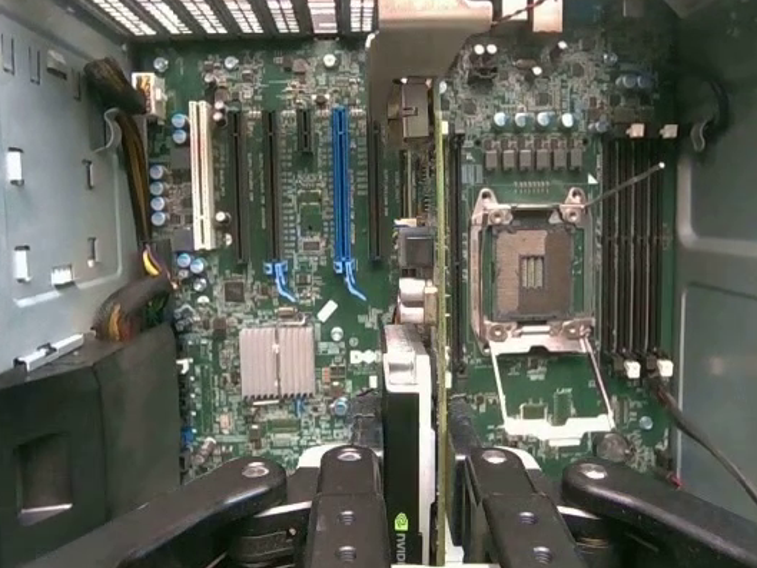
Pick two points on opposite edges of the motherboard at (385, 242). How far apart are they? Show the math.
Real size: about 30.8 cm
Endpoints: (173, 251), (672, 230)
Size in the image = sqrt((672 - 173)^2 + (251 - 230)^2) = 499 px
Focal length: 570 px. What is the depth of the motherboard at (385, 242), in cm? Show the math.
Depth = focal length * real size / size in the image = 570 * 30.8 / 499 = 35.2 cm
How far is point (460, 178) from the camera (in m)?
0.341
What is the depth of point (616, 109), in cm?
34.3
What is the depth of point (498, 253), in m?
0.345
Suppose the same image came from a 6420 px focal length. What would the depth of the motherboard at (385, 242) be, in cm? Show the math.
Depth = focal length * real size / size in the image = 6420 * 30.8 / 499 = 396.3 cm
